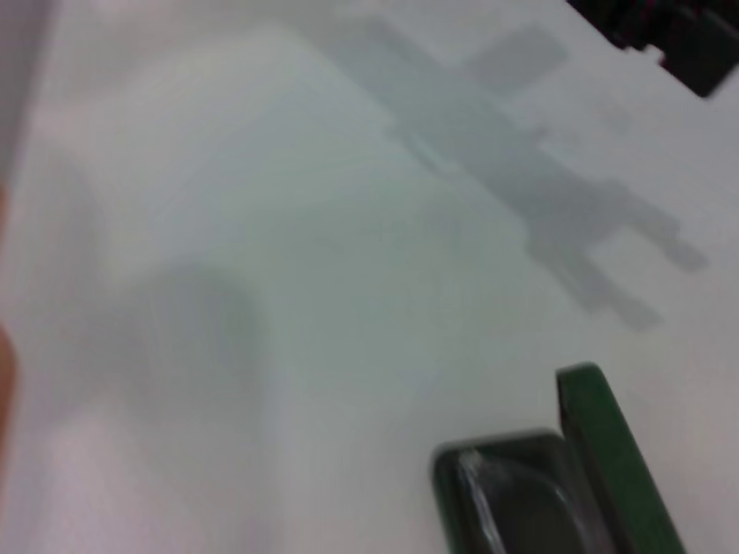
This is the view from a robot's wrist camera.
### Find the real distance, not the image one, between pixel [25, 208] and pixel [244, 508].
203 mm

### Distance of pixel [29, 72] from the lens?
431 mm

### Need to know how much deeper pixel [477, 207] is than pixel [244, 508].
116 mm

